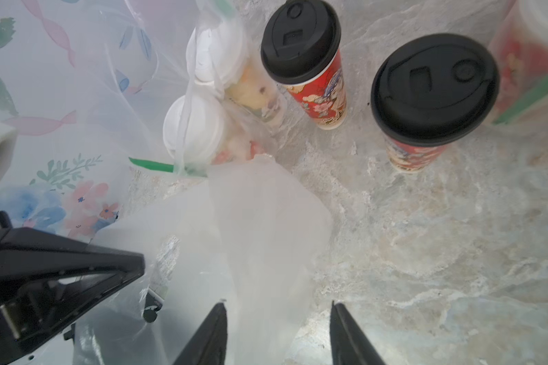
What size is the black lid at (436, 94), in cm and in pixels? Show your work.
True span ≈ 8.3 cm
Edge pixels: (414, 40), (455, 140)
Apparent span = sqrt((455 - 414)^2 + (140 - 40)^2) = 108 px
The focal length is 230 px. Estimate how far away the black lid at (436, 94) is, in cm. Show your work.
Depth = focal length * true span / apparent span = 230 * 8.3 / 108 = 17.7 cm
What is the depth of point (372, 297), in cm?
32.9
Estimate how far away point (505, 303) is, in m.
0.272
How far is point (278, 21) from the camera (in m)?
0.250
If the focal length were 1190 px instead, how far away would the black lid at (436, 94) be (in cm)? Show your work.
Depth = focal length * true span / apparent span = 1190 * 8.3 / 108 = 91.5 cm
